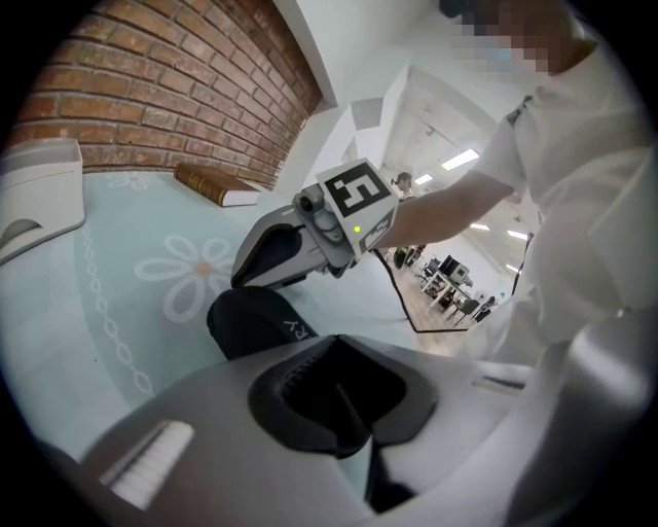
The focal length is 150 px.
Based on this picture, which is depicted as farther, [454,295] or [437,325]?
[454,295]

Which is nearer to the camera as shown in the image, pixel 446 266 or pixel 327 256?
pixel 327 256

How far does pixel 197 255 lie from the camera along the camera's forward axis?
167 mm

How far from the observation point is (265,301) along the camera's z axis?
112 mm

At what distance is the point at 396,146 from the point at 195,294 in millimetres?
4915

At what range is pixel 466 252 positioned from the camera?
3995mm

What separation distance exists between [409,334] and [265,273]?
0.302 meters

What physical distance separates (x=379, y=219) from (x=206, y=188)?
1.327ft

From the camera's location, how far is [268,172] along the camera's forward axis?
2.723 ft

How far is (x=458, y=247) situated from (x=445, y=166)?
103.85 inches

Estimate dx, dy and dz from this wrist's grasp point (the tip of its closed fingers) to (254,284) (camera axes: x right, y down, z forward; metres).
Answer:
(-0.089, -0.028, 0.041)

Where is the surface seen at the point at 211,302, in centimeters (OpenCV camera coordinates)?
(-12.4, 4.3, 13.3)

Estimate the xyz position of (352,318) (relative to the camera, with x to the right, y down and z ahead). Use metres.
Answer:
(0.033, 0.094, 0.241)

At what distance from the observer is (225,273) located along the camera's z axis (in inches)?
6.90

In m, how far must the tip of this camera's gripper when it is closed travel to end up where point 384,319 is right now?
0.212

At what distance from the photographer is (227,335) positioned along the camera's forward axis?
3.55 inches

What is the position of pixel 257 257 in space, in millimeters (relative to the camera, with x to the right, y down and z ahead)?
(-85, -3, 168)

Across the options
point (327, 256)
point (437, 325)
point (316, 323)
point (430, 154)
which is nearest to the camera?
point (327, 256)

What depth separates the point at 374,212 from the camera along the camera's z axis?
0.139 meters

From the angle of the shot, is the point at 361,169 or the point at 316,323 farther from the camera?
the point at 316,323

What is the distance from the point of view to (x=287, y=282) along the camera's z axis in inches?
6.78

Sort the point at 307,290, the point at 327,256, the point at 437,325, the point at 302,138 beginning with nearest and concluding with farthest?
the point at 327,256 → the point at 307,290 → the point at 302,138 → the point at 437,325

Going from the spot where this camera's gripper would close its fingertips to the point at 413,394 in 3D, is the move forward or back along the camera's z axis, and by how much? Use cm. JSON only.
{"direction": "back", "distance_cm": 6.9}

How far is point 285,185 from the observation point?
0.953 meters

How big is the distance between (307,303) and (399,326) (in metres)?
0.205

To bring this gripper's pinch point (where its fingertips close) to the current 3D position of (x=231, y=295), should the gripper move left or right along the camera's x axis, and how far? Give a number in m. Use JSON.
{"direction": "left", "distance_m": 0.084}

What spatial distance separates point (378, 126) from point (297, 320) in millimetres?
1510
